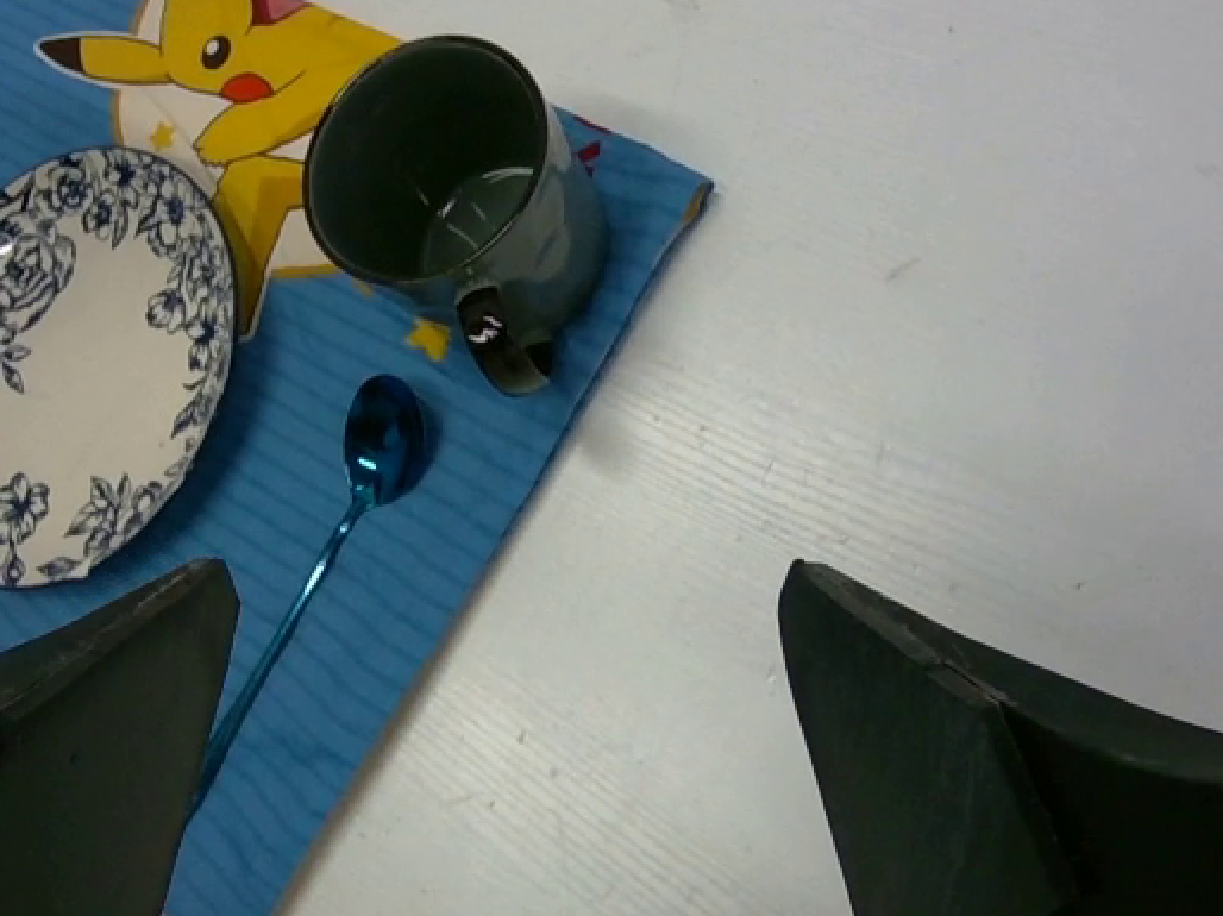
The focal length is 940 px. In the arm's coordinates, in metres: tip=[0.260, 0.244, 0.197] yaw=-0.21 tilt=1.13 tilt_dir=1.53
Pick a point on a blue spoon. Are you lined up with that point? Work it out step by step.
Blue spoon: at (384, 424)
Spot straight below the gripper: (710, 631)
Error right in the image ≈ -0.113 m
Error up in the image ≈ 0.079 m
Image right, in the arm's axes = (cos(yaw), sin(yaw)) = (cos(-0.21), sin(-0.21)) = (0.978, -0.208)
Image up, in the arm's axes = (-sin(yaw), cos(yaw)) = (0.208, 0.978)
Move = error right · image right + error up · image up = -0.113 · (0.978, -0.208) + 0.079 · (0.208, 0.978) = (-0.094, 0.101) m
Goal = tip + move = (0.260, 0.244) + (-0.094, 0.101) = (0.166, 0.345) m
Length of the move = √((-0.094)² + 0.101²) = 0.138 m
Lined up (within 0.02 m)? 0.138 ≥ 0.02, so no
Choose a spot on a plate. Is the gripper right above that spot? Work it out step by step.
Plate: at (67, 343)
Spot straight below the gripper: (710, 631)
Error right in the image ≈ -0.300 m
Error up in the image ≈ 0.144 m
Image right, in the arm's axes = (cos(yaw), sin(yaw)) = (cos(-0.21), sin(-0.21)) = (0.978, -0.208)
Image up, in the arm's axes = (-sin(yaw), cos(yaw)) = (0.208, 0.978)
Move = error right · image right + error up · image up = -0.300 · (0.978, -0.208) + 0.144 · (0.208, 0.978) = (-0.263, 0.203) m
Goal = tip + move = (0.260, 0.244) + (-0.263, 0.203) = (-0.003, 0.447) m
Length of the move = √((-0.263)² + 0.203²) = 0.332 m
Lined up (within 0.02 m)? 0.332 ≥ 0.02, so no
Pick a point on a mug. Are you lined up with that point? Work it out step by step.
Mug: at (448, 193)
Spot straight below the gripper: (710, 631)
Error right in the image ≈ -0.093 m
Error up in the image ≈ 0.179 m
Image right, in the arm's axes = (cos(yaw), sin(yaw)) = (cos(-0.21), sin(-0.21)) = (0.978, -0.208)
Image up, in the arm's axes = (-sin(yaw), cos(yaw)) = (0.208, 0.978)
Move = error right · image right + error up · image up = -0.093 · (0.978, -0.208) + 0.179 · (0.208, 0.978) = (-0.054, 0.194) m
Goal = tip + move = (0.260, 0.244) + (-0.054, 0.194) = (0.206, 0.438) m
Length of the move = √((-0.054)² + 0.194²) = 0.201 m
Lined up (within 0.02 m)? 0.201 ≥ 0.02, so no
